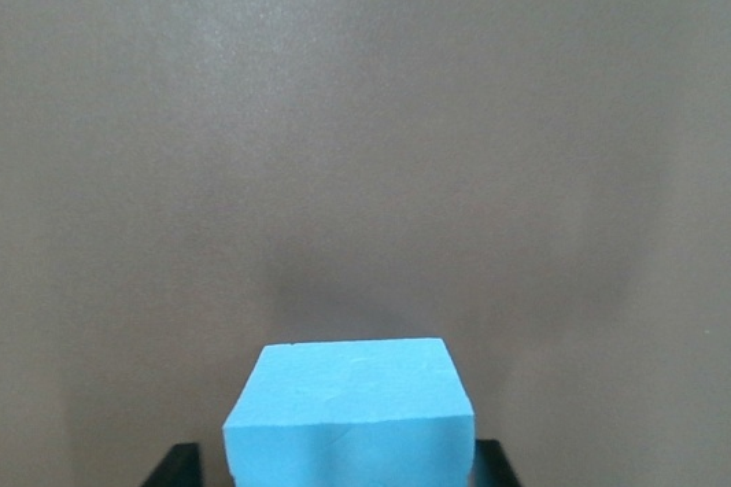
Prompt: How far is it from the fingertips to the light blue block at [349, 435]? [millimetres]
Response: Approx. 50 mm

